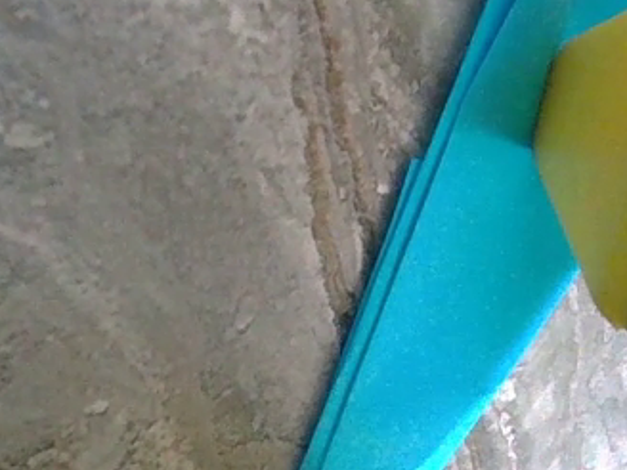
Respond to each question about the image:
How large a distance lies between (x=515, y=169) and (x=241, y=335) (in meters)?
0.043

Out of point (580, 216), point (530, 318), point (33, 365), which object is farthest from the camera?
point (530, 318)

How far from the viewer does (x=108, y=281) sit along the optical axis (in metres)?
0.065

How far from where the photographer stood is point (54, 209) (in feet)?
0.198

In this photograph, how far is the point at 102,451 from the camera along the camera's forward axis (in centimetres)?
6.9

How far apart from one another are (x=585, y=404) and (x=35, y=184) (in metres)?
0.116

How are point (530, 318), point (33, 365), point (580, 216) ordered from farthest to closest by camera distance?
1. point (530, 318)
2. point (580, 216)
3. point (33, 365)

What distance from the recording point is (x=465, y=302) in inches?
3.89

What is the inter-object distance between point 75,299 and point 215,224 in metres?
0.015

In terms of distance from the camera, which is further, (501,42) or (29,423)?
(501,42)

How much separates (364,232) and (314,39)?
0.023 m

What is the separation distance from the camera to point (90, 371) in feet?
0.218

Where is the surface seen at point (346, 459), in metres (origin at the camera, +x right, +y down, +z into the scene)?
(0.004, 0.028, 0.092)

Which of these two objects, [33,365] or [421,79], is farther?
[421,79]

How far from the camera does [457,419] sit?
0.346 feet

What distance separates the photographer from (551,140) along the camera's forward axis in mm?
94

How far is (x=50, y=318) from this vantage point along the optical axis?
62mm

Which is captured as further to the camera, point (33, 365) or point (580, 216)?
point (580, 216)

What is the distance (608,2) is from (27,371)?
0.280ft

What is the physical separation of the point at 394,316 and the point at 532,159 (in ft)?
0.093

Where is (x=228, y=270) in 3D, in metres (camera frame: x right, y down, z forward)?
(-0.008, 0.004, 0.074)

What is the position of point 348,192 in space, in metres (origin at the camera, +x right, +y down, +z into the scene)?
(0.004, -0.005, 0.083)

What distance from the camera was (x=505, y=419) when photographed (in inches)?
4.77
